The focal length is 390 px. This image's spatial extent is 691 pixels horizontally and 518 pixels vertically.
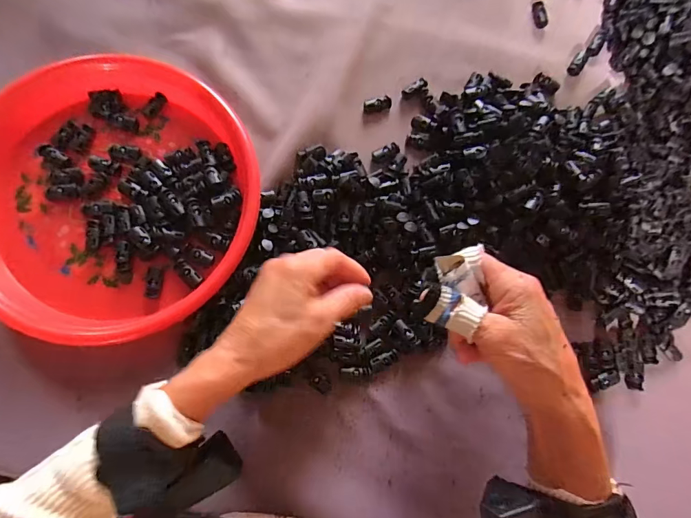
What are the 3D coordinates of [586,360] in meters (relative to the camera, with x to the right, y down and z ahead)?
(0.224, 0.095, 0.359)

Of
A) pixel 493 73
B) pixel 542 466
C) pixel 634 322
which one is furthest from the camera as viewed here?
pixel 493 73

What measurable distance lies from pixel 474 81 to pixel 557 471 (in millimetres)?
357

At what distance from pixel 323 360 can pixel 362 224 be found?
4.98 inches

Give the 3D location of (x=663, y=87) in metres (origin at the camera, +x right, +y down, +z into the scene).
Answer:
(0.325, -0.175, 0.409)

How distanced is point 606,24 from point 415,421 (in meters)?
0.47

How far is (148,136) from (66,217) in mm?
105

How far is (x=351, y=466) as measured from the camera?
0.33 meters

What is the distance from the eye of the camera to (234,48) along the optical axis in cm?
40.2

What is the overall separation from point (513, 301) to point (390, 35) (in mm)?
316

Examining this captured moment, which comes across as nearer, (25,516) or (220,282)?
(25,516)

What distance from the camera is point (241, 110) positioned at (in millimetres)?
384

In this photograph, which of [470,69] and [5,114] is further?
[470,69]

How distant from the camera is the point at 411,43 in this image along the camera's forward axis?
41.7 centimetres

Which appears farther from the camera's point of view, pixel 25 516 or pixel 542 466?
pixel 542 466

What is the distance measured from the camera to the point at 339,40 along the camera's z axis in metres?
0.41

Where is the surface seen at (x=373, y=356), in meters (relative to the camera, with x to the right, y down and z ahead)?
(0.025, 0.087, 0.340)

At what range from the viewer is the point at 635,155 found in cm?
37.5

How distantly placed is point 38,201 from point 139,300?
0.13 m

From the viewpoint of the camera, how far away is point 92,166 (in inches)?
14.02

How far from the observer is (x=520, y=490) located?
249mm

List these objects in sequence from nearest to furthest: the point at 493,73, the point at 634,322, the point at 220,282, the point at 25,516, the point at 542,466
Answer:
the point at 25,516 → the point at 542,466 → the point at 220,282 → the point at 634,322 → the point at 493,73

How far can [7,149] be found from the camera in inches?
13.59
